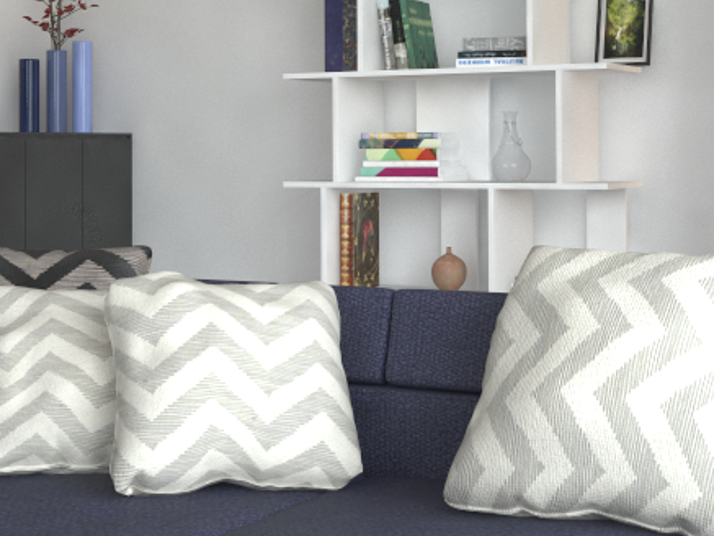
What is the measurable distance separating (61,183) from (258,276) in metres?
0.77

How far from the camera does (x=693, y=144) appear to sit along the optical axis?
173 inches

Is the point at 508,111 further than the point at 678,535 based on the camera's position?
Yes

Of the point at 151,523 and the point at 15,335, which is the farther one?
the point at 15,335

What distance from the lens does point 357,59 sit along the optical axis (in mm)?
4724

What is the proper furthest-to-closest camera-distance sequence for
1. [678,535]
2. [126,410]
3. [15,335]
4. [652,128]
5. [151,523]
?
[652,128]
[15,335]
[126,410]
[151,523]
[678,535]

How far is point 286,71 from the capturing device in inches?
203

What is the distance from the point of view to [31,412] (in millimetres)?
2437

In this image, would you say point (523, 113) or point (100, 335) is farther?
point (523, 113)

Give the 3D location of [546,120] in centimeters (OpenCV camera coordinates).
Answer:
(62, -48, 464)

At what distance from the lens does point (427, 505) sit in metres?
2.20

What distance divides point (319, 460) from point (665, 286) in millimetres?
630

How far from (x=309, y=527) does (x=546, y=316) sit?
0.46 meters

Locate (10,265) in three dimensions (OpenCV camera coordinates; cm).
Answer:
(-65, -1, 277)

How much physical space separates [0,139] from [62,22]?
0.92 metres

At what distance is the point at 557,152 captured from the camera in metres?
4.29

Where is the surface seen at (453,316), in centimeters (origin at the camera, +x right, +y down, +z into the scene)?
(16, 8, 247)

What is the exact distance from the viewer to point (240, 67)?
17.2 ft

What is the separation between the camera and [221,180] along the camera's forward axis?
5330 mm

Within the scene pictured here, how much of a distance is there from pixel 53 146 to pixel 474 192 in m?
1.51

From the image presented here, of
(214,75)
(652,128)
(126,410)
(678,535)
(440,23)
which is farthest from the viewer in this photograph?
(214,75)

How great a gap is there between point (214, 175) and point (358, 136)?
759 mm

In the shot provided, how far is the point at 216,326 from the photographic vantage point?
239 centimetres
